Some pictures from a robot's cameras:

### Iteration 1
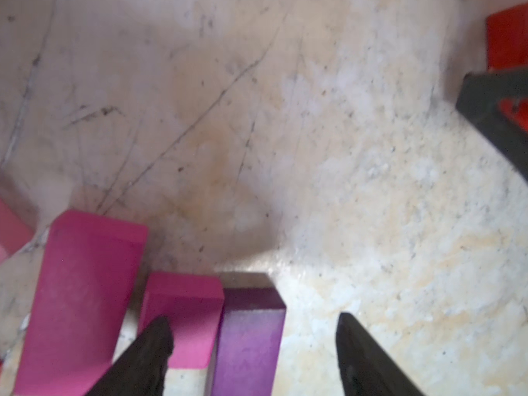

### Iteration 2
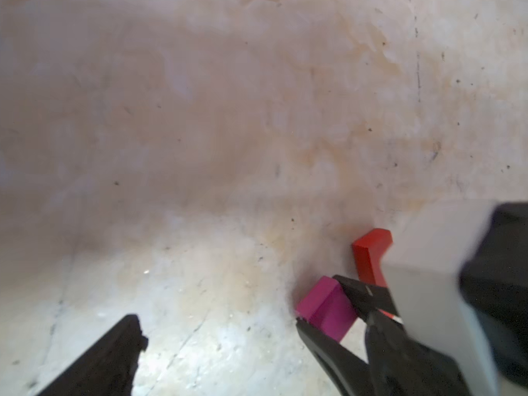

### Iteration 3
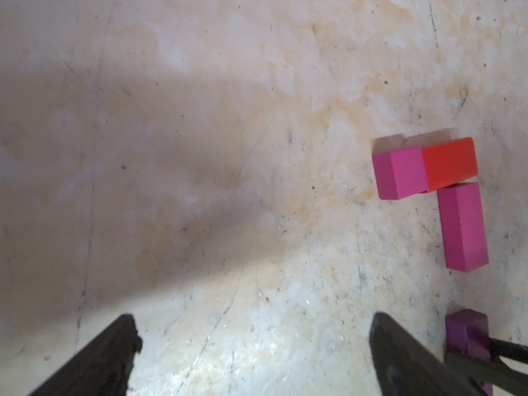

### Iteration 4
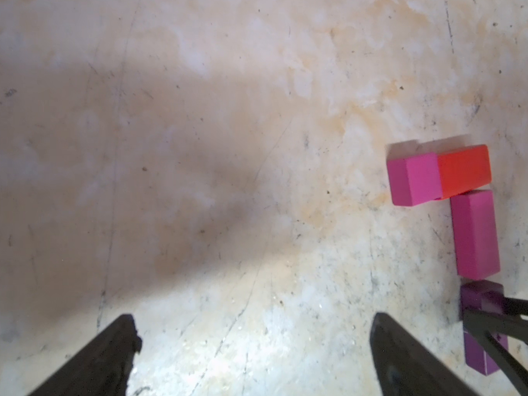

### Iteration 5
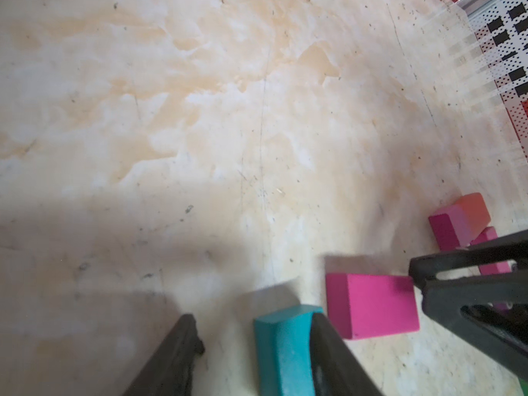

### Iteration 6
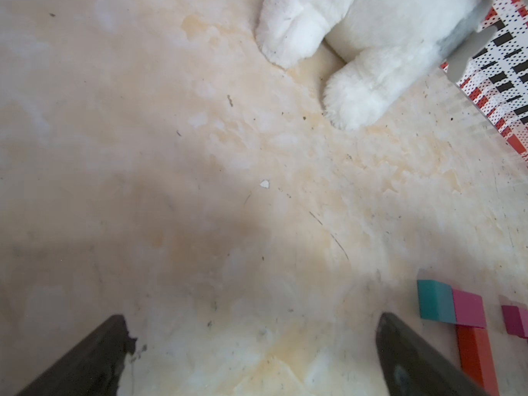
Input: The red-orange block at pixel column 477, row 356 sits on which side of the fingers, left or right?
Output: right
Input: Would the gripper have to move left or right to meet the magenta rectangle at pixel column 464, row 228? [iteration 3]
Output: right
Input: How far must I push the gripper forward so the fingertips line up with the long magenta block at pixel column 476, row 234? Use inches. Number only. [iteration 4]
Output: 3.6
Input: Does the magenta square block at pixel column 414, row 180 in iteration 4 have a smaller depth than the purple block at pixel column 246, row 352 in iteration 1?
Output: No.
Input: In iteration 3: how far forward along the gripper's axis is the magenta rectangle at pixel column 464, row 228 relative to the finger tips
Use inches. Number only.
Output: 3.8
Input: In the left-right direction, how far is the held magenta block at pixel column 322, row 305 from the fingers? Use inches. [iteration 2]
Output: right 1.8
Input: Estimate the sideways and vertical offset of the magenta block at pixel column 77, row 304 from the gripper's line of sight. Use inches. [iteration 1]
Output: left 2.3; up 0.6
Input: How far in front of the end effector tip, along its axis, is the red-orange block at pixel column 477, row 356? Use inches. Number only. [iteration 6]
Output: 3.1
